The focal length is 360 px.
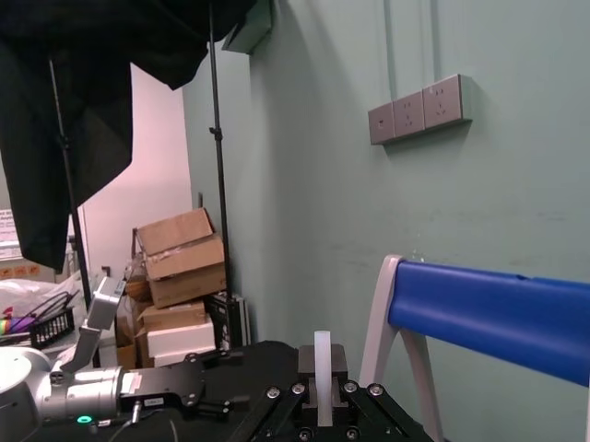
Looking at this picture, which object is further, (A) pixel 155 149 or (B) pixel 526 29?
(A) pixel 155 149

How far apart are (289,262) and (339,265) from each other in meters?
0.341

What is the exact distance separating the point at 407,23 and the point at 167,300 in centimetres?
162.0

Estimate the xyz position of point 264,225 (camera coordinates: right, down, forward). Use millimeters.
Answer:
(-156, -8, 1639)

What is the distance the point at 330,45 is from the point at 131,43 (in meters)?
0.641

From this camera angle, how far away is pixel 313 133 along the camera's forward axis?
48.13 inches

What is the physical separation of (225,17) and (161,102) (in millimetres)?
1616

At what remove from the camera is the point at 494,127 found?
685 millimetres

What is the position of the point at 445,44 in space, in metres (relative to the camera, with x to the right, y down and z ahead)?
(0.311, -0.386, 0.761)

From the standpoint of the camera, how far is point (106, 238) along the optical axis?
98.20 inches

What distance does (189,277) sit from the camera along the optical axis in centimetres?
187.8

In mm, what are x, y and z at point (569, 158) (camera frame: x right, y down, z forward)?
(438, -110, 582)

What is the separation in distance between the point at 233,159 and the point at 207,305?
79.3cm

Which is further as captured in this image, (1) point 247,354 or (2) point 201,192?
(2) point 201,192

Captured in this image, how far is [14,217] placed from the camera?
1.136m

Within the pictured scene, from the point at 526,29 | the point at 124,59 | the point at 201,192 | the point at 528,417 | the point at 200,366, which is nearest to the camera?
the point at 200,366

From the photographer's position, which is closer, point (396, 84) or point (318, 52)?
point (396, 84)

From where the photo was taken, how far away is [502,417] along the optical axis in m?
0.725

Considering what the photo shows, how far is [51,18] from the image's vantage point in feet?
3.388

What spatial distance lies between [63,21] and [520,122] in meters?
1.222

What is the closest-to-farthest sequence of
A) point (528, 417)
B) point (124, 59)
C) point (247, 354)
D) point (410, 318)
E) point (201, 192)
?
point (410, 318) → point (528, 417) → point (247, 354) → point (124, 59) → point (201, 192)

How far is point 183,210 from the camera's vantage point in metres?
2.729

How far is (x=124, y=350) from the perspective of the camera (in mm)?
2241
